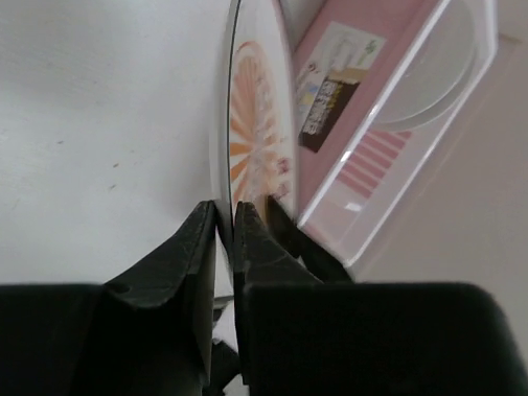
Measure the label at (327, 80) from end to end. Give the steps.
Real span ≈ 13.1 cm
Opposite edges: (299, 127), (359, 30)
Span in pixels = sqrt((359 - 299)^2 + (127 - 30)^2) = 114 px
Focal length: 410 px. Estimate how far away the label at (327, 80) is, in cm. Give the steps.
Distance from the camera = focal length * real span / span in pixels = 410 * 13.1 / 114 = 47.1 cm
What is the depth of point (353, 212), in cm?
71.1
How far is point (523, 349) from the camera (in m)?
0.71
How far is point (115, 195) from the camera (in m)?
0.45
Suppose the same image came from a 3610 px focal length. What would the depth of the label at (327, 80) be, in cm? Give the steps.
Distance from the camera = focal length * real span / span in pixels = 3610 * 13.1 / 114 = 414.8 cm
